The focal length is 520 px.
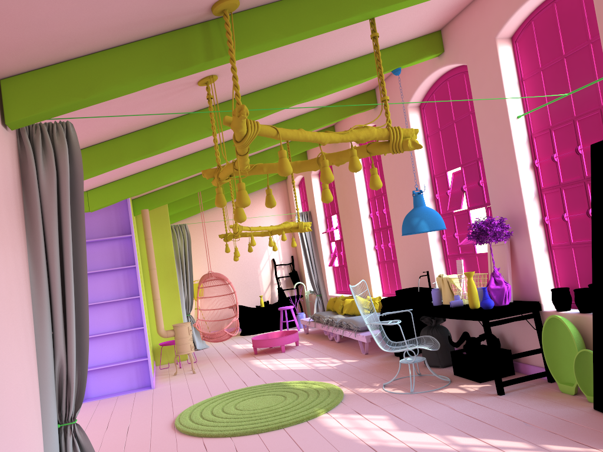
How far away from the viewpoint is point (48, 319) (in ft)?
11.0

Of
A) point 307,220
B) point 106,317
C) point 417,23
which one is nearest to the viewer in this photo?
point 417,23

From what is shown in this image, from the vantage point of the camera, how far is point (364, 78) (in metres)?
6.08

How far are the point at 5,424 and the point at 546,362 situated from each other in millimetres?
4763

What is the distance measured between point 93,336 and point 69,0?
19.6ft

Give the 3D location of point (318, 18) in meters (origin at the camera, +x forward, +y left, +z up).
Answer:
(3.78, -0.12, 1.55)

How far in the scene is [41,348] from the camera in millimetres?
3300

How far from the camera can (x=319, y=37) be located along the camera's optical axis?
484 cm

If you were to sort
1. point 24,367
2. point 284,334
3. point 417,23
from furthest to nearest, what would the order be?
1. point 284,334
2. point 417,23
3. point 24,367

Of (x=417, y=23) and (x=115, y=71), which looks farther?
(x=417, y=23)

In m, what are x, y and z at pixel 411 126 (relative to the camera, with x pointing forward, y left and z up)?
(7.44, -1.57, 1.51)

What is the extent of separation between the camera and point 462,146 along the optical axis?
21.9 feet

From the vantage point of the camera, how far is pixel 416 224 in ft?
19.6

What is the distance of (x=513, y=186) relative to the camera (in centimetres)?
550

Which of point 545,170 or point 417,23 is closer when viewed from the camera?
point 545,170

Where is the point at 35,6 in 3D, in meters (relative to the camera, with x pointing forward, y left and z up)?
(2.63, 1.34, 1.13)

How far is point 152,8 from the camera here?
10.2 ft

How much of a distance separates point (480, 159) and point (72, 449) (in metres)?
5.21

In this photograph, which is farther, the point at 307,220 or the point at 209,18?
the point at 307,220

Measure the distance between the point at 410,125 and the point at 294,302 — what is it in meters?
6.49

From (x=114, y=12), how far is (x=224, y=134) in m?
4.17

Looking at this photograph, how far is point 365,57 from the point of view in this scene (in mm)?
6104

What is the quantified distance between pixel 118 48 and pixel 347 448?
346 centimetres
